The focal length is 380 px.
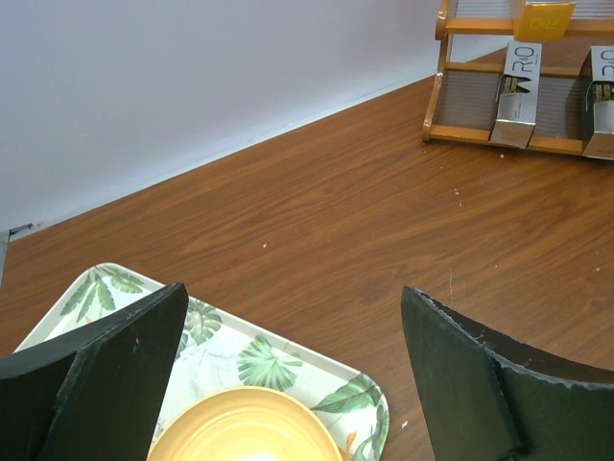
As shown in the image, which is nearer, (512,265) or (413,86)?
(512,265)

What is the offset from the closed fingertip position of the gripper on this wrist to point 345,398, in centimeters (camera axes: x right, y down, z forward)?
(4.1, 14.2, 22.8)

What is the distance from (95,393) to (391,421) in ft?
1.107

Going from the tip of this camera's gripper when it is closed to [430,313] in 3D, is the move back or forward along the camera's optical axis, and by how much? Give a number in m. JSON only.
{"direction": "back", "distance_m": 0.035}

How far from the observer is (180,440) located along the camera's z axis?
14.17 inches

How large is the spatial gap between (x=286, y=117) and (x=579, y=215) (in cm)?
46.2

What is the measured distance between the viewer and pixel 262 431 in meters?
0.363

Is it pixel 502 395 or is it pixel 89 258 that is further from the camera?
pixel 89 258

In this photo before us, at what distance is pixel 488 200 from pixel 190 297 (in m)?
0.402

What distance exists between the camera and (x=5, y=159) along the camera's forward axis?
0.546 m

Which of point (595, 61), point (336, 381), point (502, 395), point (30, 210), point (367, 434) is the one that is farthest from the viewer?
point (30, 210)

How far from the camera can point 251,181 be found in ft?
1.917

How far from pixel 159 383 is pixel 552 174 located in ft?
1.773

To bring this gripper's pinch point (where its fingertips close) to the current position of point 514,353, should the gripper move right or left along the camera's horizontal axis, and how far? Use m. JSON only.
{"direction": "right", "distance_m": 0.052}

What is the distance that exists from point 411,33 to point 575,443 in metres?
0.696

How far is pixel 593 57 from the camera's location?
52.3 centimetres

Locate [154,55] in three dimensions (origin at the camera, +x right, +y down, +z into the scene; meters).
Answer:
(-0.220, -0.247, 0.513)

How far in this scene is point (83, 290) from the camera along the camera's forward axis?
509mm

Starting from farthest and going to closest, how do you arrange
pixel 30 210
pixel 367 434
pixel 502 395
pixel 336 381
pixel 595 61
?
pixel 30 210, pixel 595 61, pixel 336 381, pixel 367 434, pixel 502 395

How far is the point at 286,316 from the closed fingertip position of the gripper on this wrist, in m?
0.305

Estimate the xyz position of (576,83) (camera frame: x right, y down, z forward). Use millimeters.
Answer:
(404, -231, 569)

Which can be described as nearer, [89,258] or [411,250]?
[411,250]

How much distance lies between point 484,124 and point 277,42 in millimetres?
332

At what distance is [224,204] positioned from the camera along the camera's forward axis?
22.35 inches

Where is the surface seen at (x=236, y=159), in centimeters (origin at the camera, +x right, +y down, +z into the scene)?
(-12.8, -12.2, 62.1)

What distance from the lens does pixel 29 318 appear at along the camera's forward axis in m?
0.507

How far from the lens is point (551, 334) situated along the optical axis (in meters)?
0.382
